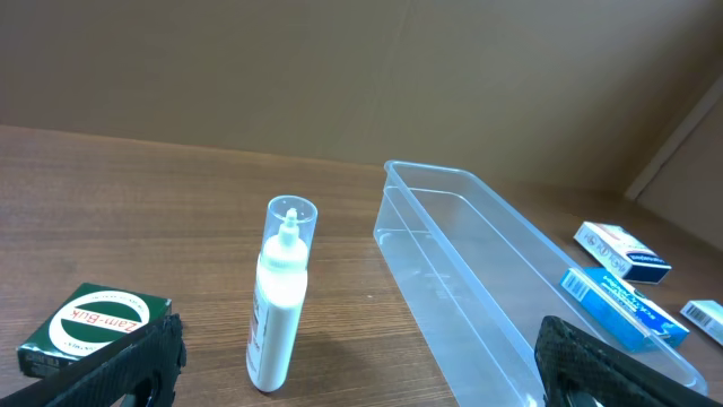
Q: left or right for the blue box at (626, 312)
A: Right
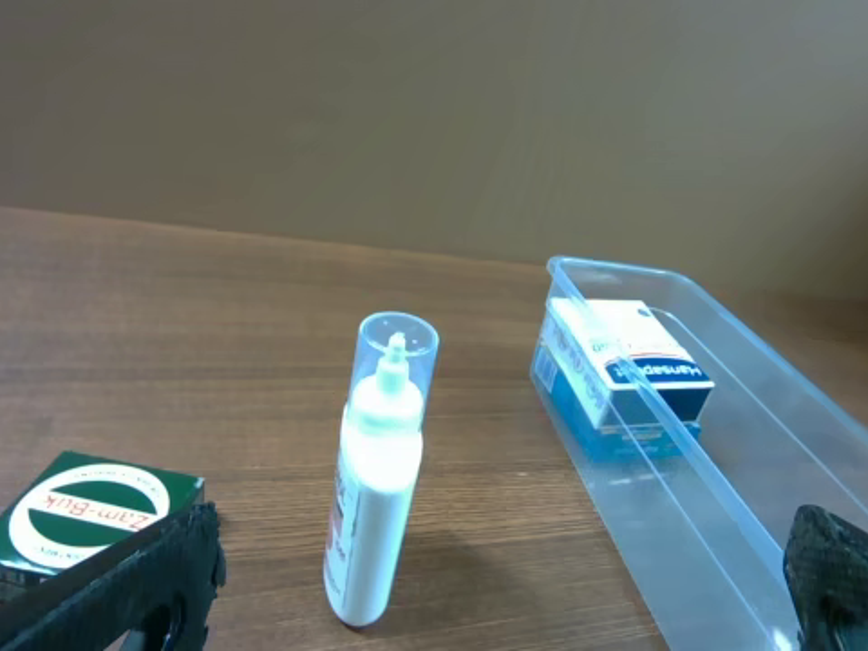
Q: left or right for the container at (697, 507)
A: Right
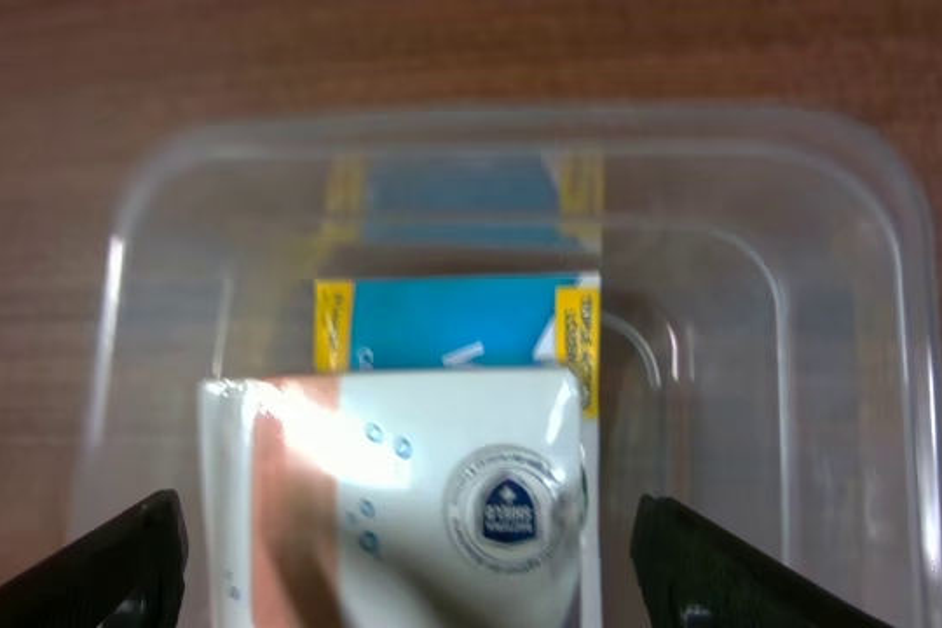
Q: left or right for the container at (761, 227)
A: Right
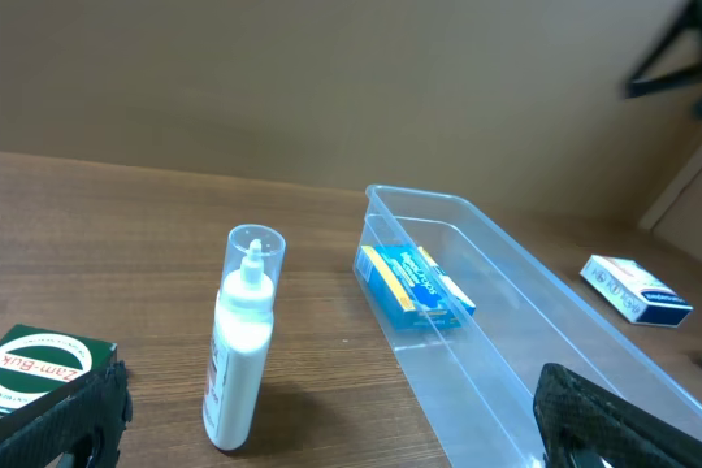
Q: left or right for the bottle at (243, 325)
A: Left
